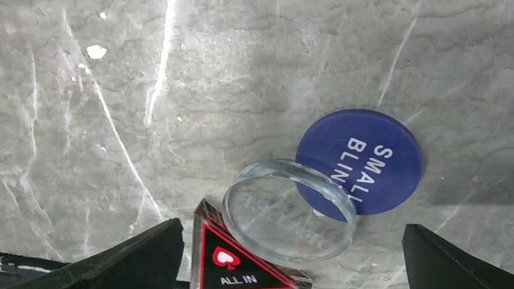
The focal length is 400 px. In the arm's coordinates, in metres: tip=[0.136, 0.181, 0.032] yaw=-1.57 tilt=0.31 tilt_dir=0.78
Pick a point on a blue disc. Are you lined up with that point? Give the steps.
Blue disc: at (357, 145)
Spot straight below the gripper: (301, 199)
Error right in the picture ~ 0.020 m
Error up in the picture ~ 0.025 m
Picture right, in the arm's axes = (cos(yaw), sin(yaw)) = (cos(-1.57), sin(-1.57)) = (0.001, -1.000)
Picture up, in the arm's axes = (-sin(yaw), cos(yaw)) = (1.000, 0.001)
Move = error right * picture right + error up * picture up = 0.020 * (0.001, -1.000) + 0.025 * (1.000, 0.001) = (0.025, -0.020) m
Target = tip + move = (0.136, 0.181) + (0.025, -0.020) = (0.161, 0.161) m
Distance to move = sqrt(0.025**2 + (-0.020)**2) = 0.032 m
Lined up (within 0.02 m)? 0.032 >= 0.02, so no
